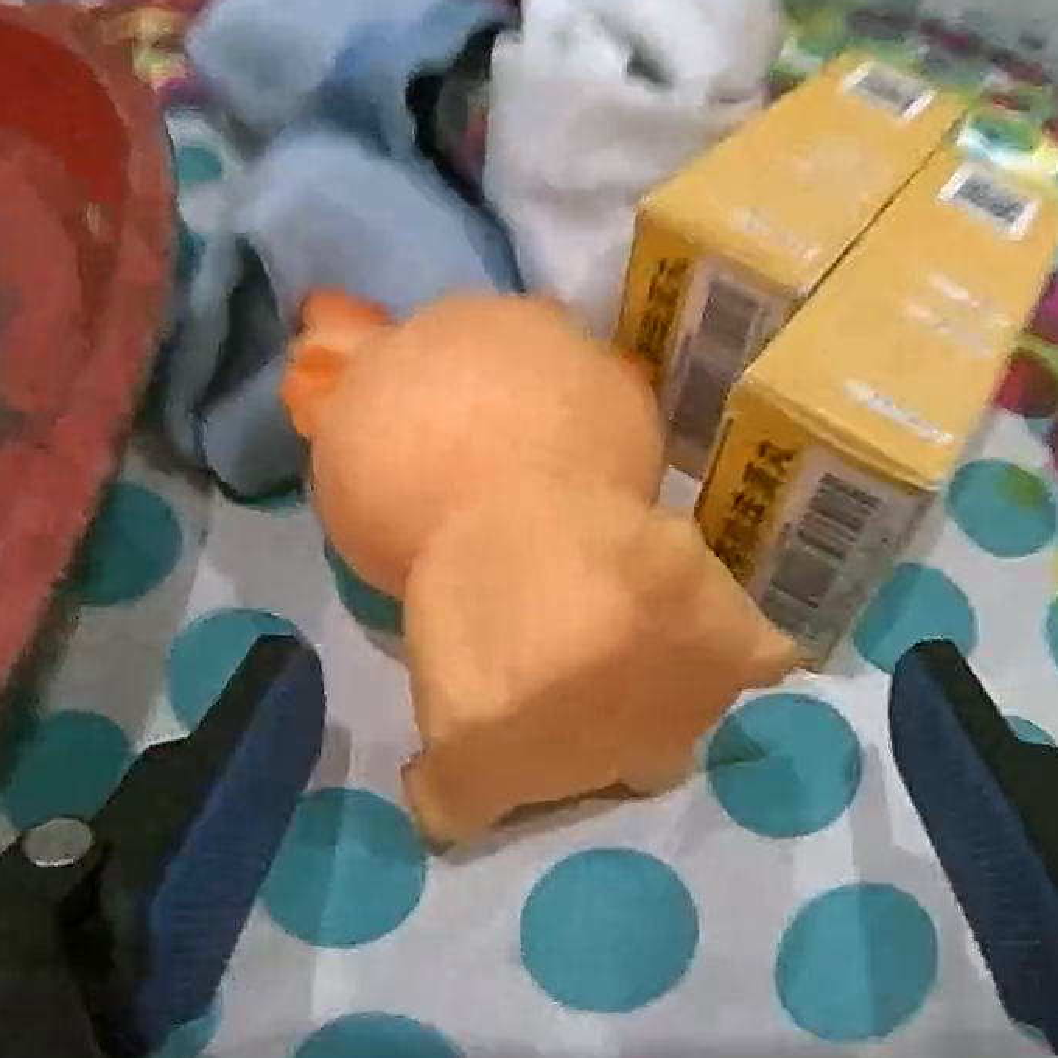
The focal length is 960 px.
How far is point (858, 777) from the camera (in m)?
0.137
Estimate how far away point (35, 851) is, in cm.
6.7
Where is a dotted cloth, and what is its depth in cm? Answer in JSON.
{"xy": [693, 1057], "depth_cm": 10.5}
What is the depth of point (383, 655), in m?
0.143
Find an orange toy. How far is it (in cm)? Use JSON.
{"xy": [484, 445], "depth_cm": 11.5}
